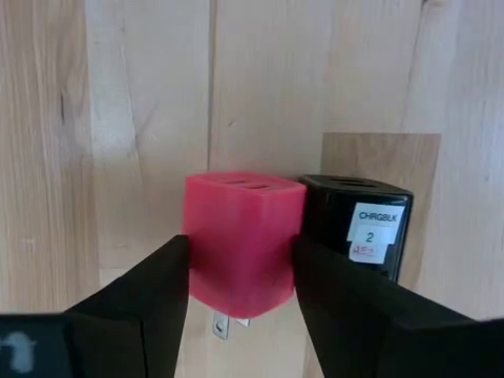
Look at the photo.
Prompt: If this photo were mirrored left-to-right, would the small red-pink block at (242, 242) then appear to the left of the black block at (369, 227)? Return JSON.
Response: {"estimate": "no"}

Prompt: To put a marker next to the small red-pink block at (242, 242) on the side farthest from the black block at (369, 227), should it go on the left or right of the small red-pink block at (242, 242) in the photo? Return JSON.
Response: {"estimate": "left"}

